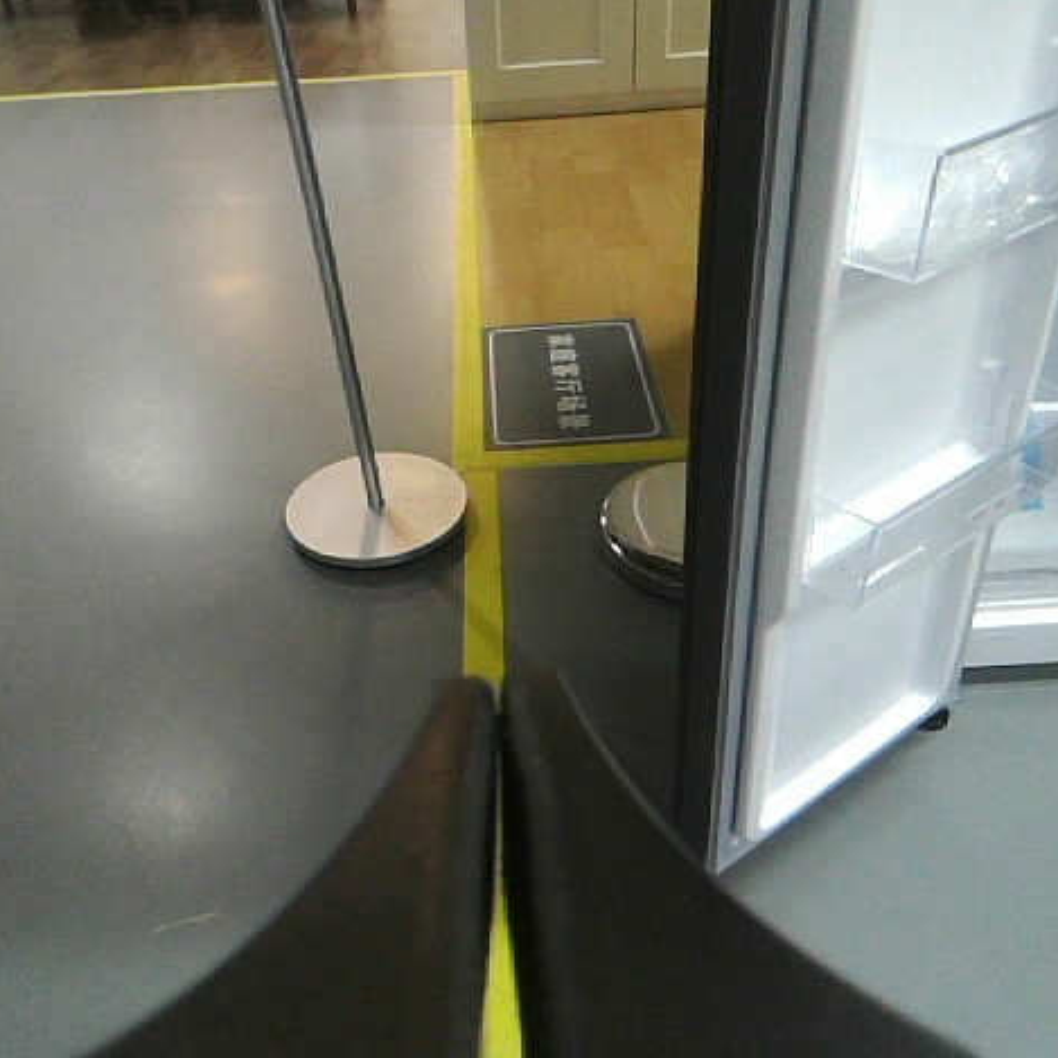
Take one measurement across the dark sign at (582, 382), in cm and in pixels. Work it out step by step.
Real span ~ 29.5 cm
Endpoints: (487, 388), (651, 378)
Span in the image = sqrt((651 - 487)**2 + (388 - 378)**2) = 164 px
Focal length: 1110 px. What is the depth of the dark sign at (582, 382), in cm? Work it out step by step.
Depth = focal length * real span / span in the image = 1110 * 29.5 / 164 = 199.7 cm
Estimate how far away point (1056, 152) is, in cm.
73.6
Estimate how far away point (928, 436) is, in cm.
93.8
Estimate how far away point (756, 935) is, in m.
0.070
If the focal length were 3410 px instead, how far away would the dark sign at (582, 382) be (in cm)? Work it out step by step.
Depth = focal length * real span / span in the image = 3410 * 29.5 / 164 = 613.4 cm
